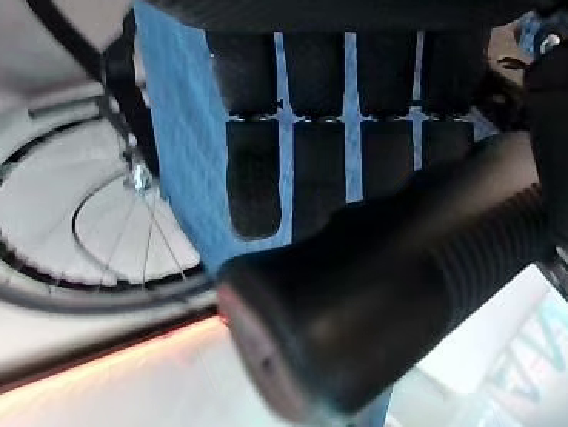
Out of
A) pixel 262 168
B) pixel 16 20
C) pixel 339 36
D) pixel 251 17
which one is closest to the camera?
pixel 251 17

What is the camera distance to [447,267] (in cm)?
9.3

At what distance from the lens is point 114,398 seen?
1.265 metres

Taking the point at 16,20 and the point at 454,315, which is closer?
the point at 454,315

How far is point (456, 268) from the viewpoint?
0.093 meters

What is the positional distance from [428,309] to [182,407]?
1.332 metres

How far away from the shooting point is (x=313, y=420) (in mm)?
87

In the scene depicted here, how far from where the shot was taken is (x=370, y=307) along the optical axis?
8.8 centimetres

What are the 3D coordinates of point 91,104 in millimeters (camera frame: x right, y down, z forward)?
(-326, -193, 877)

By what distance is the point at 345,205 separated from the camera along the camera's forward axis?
0.108 meters

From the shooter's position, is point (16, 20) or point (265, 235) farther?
point (16, 20)

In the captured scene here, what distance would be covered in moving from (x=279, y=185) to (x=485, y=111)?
0.065 meters

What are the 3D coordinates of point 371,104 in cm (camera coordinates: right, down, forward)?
(2.2, -2.8, 11.6)

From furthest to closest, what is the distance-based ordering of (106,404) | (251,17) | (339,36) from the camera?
(106,404)
(339,36)
(251,17)

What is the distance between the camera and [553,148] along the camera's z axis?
68 mm

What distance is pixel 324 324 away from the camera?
0.085m

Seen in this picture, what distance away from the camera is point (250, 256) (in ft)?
0.323

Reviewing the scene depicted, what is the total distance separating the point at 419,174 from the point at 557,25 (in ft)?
0.178

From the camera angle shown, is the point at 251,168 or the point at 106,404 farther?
the point at 106,404

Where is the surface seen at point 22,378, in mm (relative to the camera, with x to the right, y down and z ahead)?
(-580, 369, 1213)

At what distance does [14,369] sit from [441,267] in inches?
51.08

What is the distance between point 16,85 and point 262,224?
0.799m

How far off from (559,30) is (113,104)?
1.929 feet
